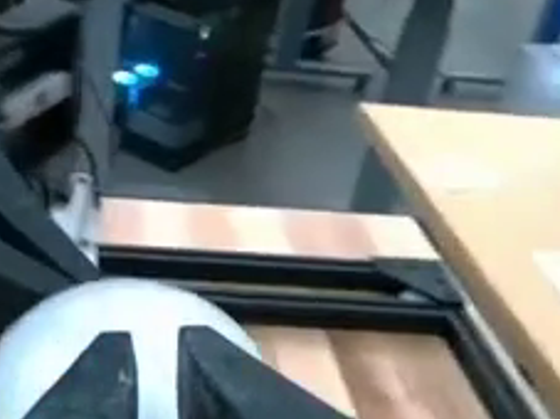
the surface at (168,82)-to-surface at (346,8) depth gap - 4.3 feet
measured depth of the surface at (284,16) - 9.8 feet
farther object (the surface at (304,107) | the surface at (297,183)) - the surface at (304,107)
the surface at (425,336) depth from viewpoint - 2.2 feet
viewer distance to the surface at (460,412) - 1.9 feet
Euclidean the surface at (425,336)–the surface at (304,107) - 7.7 feet
